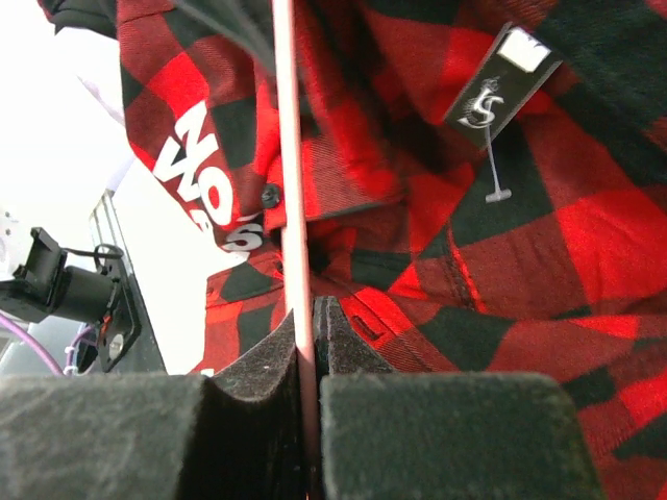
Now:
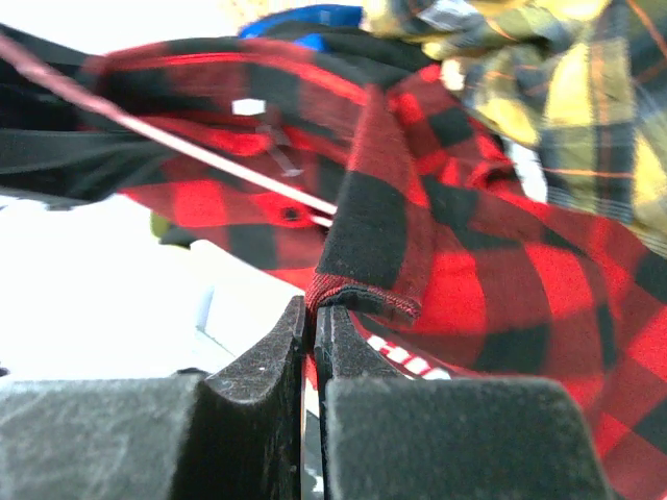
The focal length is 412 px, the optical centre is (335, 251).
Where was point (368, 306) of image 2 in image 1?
moved
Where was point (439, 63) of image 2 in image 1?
out of view
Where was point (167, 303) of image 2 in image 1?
[74, 151]
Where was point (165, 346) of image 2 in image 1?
[60, 200]
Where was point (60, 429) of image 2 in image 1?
on the gripper
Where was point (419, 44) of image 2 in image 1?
out of view
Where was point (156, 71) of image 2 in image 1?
out of view
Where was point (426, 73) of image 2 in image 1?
out of view
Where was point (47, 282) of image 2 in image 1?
out of view
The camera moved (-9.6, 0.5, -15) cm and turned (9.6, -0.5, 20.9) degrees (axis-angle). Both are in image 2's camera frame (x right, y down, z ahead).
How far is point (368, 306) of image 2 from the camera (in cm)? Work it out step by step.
Same point in image 1: it moved, so can't triangulate
Depth by eye ≈ 15.1 cm
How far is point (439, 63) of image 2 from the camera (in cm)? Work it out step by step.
Same point in image 1: out of view, so can't triangulate
Depth by eye ≈ 44.6 cm
